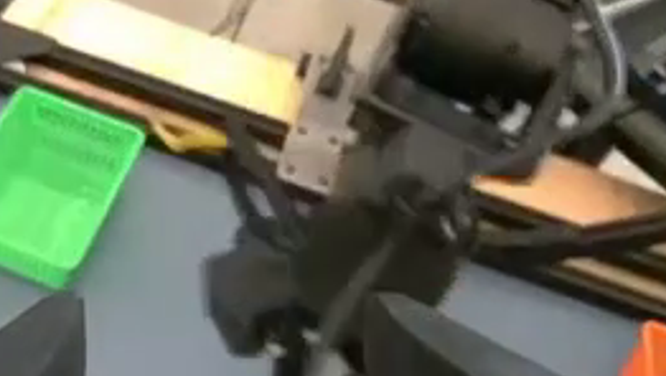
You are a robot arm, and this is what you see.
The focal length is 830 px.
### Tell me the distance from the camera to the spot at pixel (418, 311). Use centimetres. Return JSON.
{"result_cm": 10.3}

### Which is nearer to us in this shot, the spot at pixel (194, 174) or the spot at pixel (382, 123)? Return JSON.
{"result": "spot at pixel (382, 123)"}

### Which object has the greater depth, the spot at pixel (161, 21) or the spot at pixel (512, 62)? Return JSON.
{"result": "spot at pixel (161, 21)"}

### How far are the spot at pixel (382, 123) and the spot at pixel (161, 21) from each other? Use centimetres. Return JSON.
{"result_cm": 54.0}

